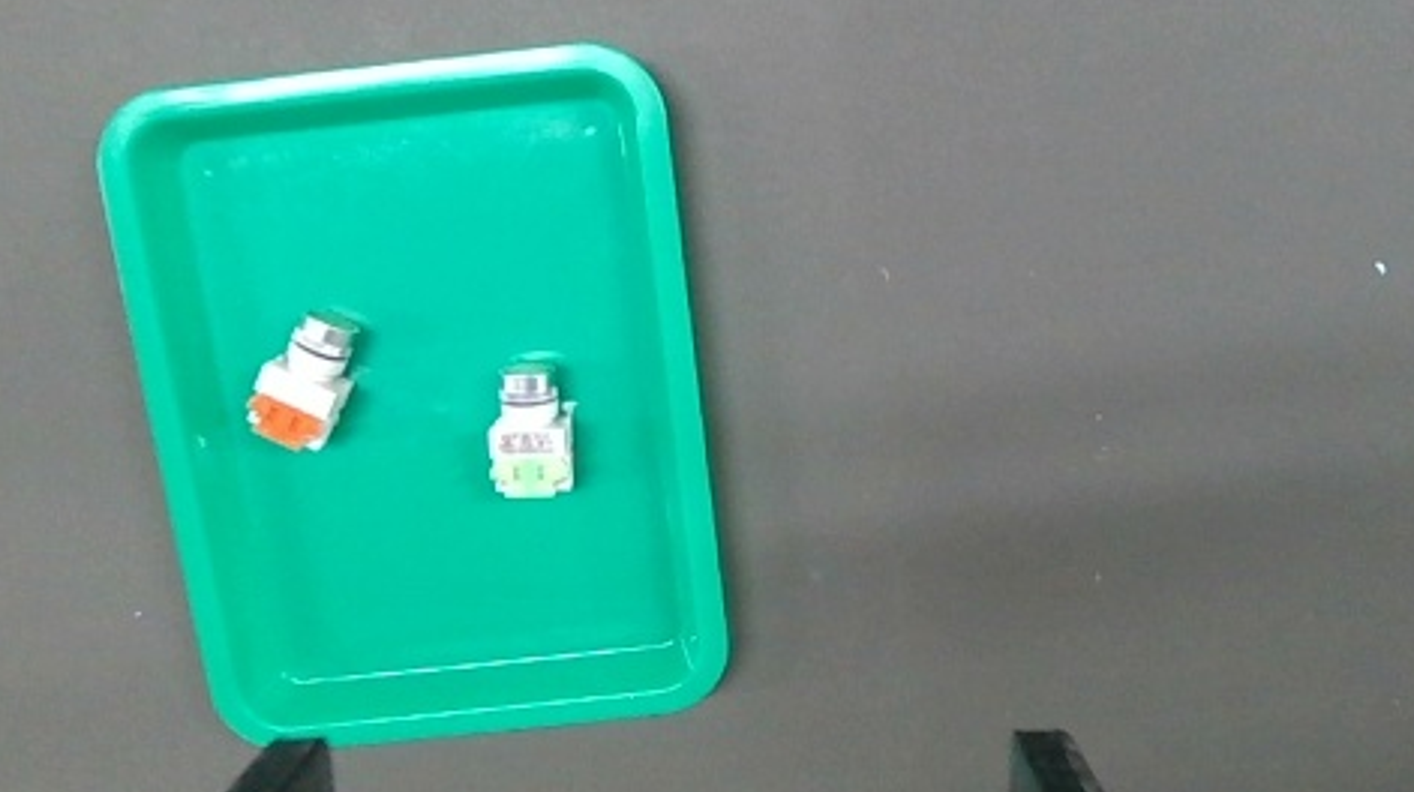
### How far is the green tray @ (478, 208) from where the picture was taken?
22.3 inches

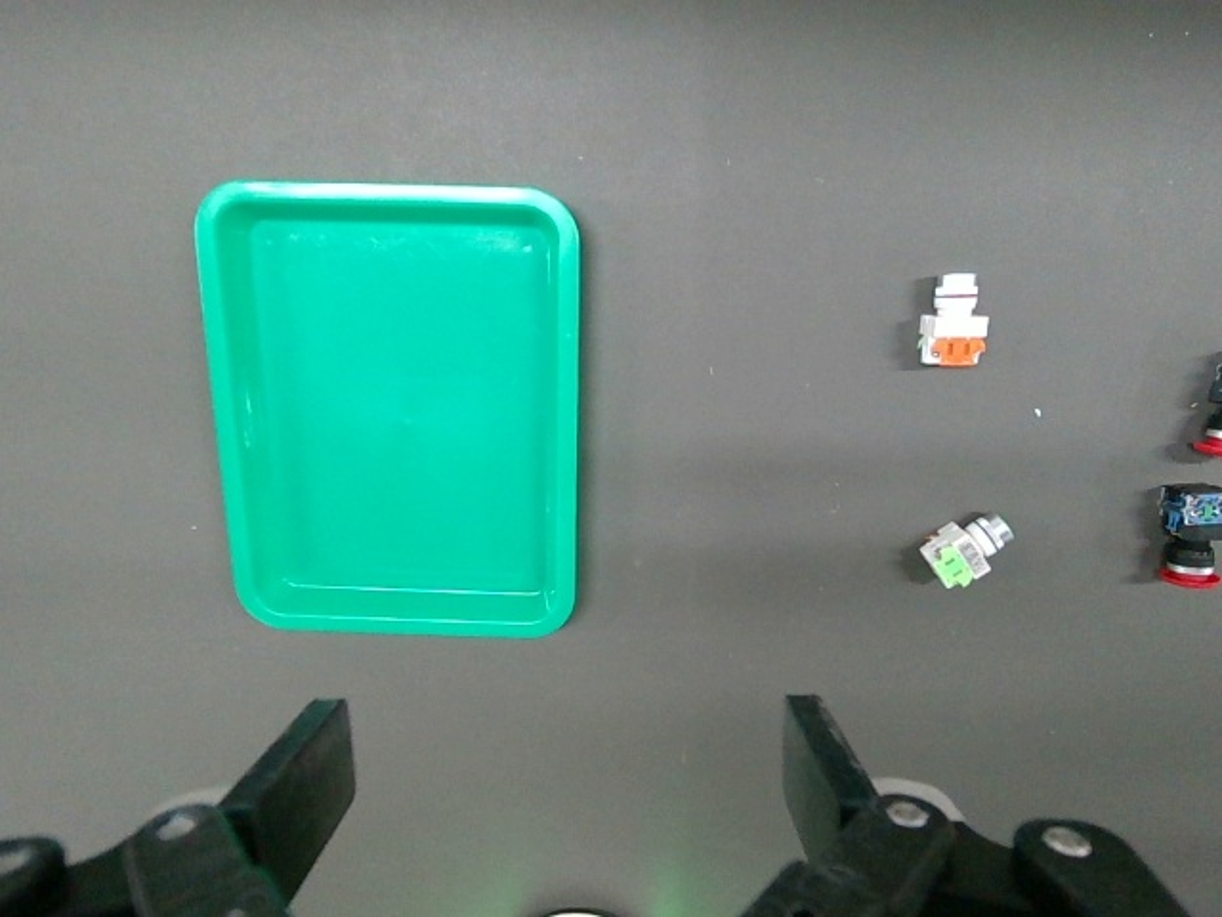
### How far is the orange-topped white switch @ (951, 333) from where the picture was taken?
20.2 inches

